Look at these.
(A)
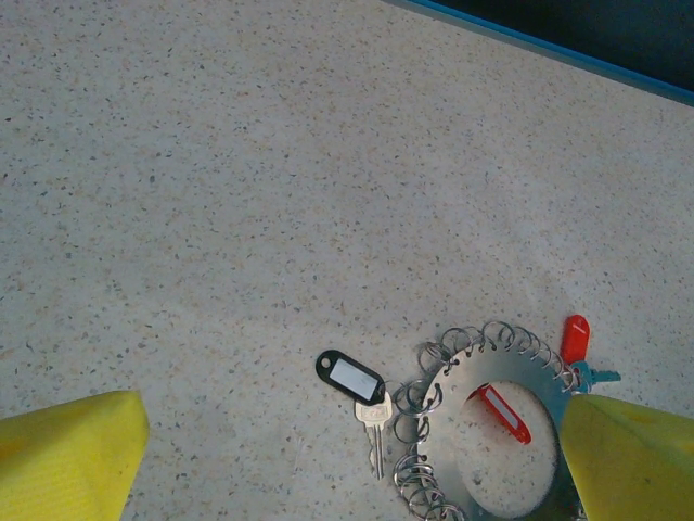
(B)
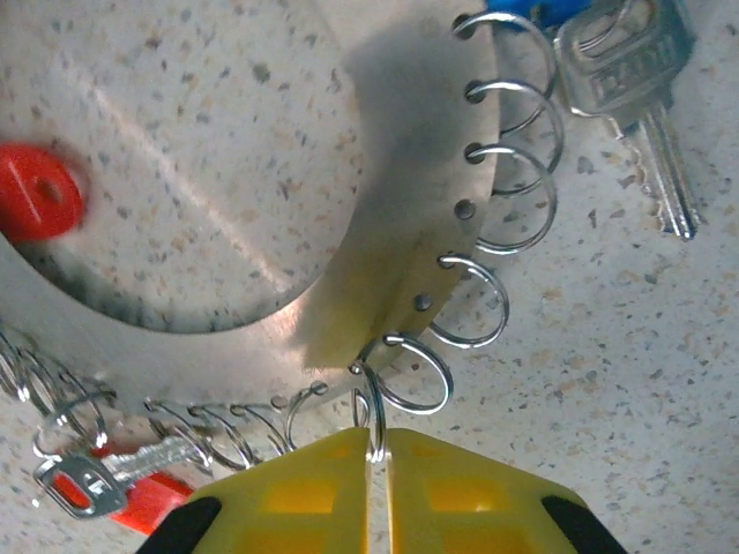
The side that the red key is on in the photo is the left.
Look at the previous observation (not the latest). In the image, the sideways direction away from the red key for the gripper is left.
